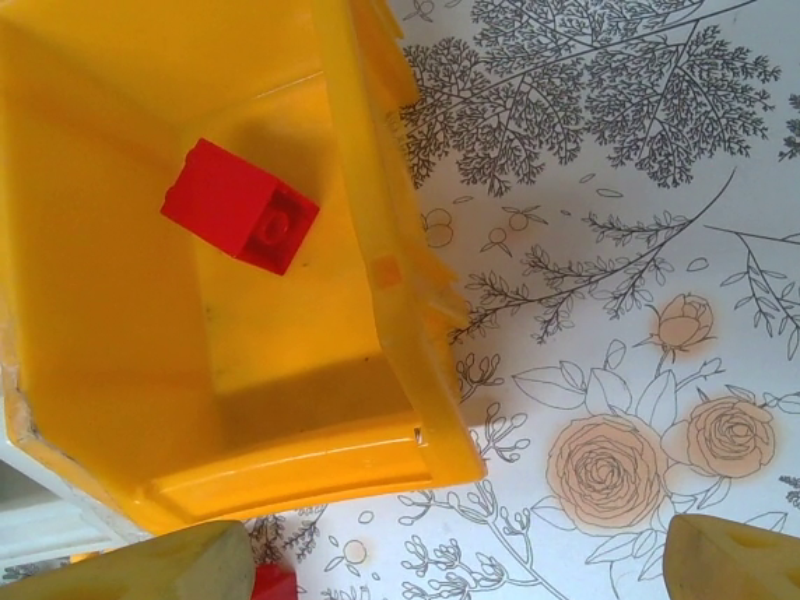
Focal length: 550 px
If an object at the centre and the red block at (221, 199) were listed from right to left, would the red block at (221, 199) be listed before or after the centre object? After.
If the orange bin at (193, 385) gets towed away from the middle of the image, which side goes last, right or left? Right.
